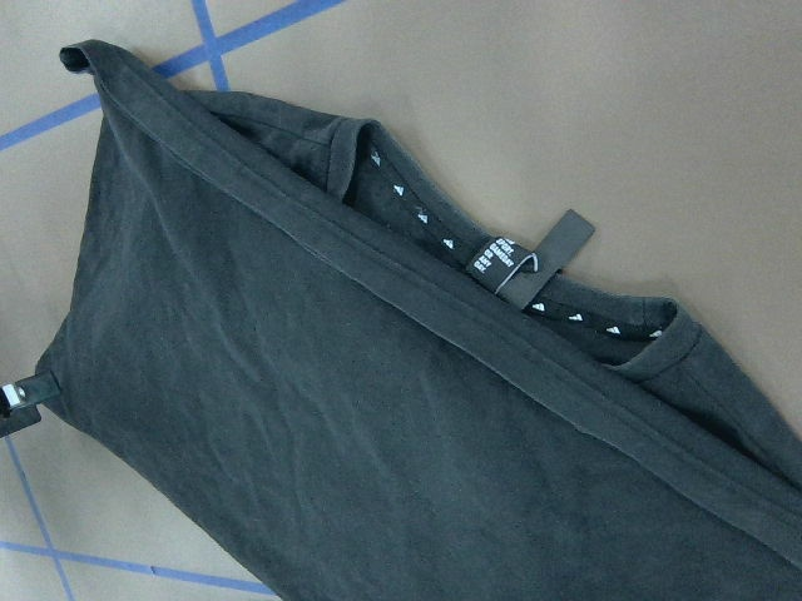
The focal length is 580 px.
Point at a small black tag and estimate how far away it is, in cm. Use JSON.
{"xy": [499, 259], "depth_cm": 29.9}
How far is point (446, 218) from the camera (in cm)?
30.7
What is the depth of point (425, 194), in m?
0.309
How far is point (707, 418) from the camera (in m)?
0.281
